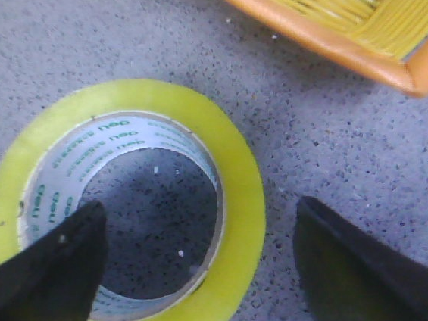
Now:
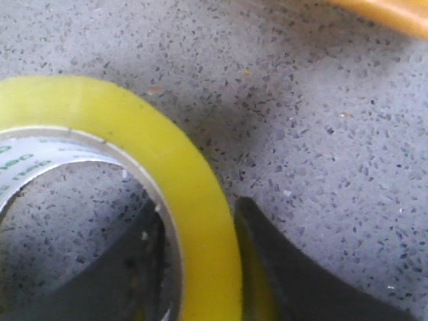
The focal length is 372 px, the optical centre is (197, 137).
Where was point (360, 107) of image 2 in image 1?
[339, 127]
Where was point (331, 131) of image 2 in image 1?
[316, 143]
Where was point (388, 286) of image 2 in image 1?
hidden
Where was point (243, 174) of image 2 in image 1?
hidden
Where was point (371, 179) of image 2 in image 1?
[346, 180]
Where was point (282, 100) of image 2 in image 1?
[279, 118]
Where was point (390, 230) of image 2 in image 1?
[359, 220]
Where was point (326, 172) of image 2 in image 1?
[311, 174]
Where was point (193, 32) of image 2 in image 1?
[213, 65]
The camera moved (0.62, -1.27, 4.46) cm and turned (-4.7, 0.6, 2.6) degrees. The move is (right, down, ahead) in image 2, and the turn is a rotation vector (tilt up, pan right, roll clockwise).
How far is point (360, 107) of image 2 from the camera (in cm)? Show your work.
Match in image 1: (339, 127)
Lens distortion: small
Corrected for the turn = (339, 127) rotated by (4.7, -0.6, -2.6) degrees = (334, 90)
Shift in x = 334 - 360 = -26 px
Pixels from centre = 334 - 197 = 137 px
Depth = (focal length * move right - pixels from centre * move ahead) / shift = (372 * 0.62 - 137 * 4.46) / (-26) = (230.64 - 611.02) / (-26) = -380.38 / (-26) = 14.6 cm
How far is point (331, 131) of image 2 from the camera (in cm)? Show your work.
Match in image 1: (316, 143)
Lens distortion: small
Corrected for the turn = (316, 143) rotated by (4.7, -0.6, -2.6) degrees = (311, 107)
Shift in y = 107 - 131 = -24 px
Pixels from centre = 107 - 137 = -30 px
Depth = (focal length * move down - pixels from centre * move ahead) / shift = (372 * (-1.27) - (-30) * 4.46) / (-24) = (-472.44 - (-133.8)) / (-24) = -338.64 / (-24) = 14.1 cm
